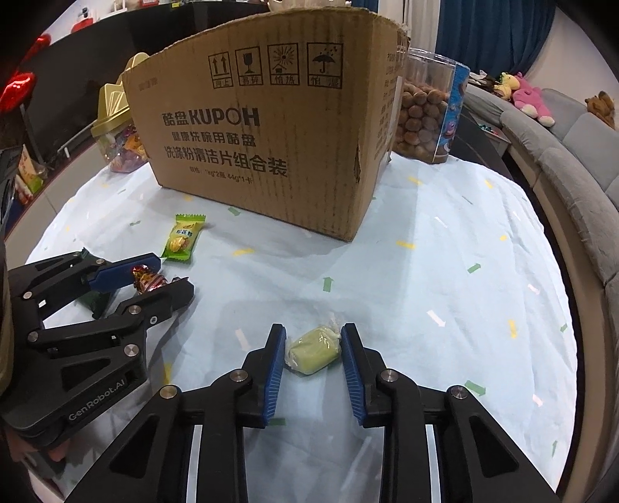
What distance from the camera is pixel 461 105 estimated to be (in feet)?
0.639

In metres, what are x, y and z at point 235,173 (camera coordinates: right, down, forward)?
(-0.058, -0.069, 0.161)

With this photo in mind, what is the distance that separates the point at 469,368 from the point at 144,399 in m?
0.197

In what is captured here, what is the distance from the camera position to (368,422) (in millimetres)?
62

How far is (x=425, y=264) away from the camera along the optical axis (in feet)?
0.521

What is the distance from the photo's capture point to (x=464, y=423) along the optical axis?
47mm

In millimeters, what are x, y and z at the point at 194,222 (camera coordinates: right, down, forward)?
(-95, -35, 172)

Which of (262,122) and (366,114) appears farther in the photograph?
(262,122)

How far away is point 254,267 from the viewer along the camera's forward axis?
15.9 cm

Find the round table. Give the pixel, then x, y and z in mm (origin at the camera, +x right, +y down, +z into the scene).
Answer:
[445,248], at (104, -14, 168)

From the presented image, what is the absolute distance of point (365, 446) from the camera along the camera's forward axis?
9.2cm

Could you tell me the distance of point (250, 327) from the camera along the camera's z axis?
0.436 ft

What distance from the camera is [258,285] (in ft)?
0.491

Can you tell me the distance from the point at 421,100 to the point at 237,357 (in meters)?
0.296

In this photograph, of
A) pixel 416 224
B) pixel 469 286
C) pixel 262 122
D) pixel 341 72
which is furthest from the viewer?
pixel 416 224

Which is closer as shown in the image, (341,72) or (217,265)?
(341,72)

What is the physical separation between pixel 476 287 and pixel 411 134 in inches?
7.61

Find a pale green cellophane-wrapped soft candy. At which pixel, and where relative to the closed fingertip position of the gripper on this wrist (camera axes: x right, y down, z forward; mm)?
(315, 350), offset (0, 6, -15)

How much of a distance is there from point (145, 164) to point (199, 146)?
22.3cm
